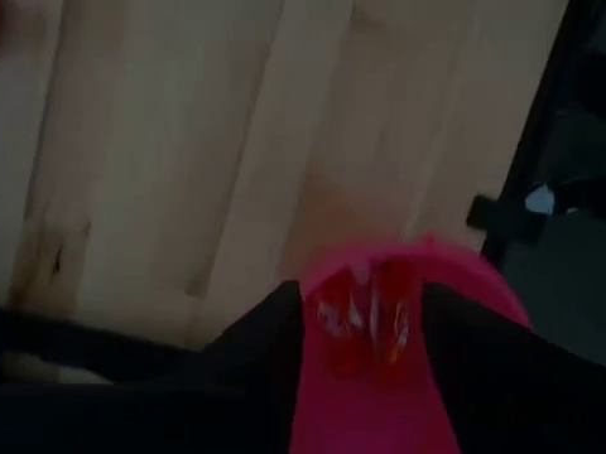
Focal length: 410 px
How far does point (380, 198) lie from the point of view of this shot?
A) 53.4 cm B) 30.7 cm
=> B
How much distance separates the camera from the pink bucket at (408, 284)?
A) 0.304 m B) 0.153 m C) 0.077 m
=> A
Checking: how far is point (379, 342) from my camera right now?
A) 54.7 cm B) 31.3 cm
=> B
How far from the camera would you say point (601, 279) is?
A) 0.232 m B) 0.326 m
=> B
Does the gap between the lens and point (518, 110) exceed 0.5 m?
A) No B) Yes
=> A
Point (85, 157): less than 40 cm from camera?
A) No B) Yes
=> B
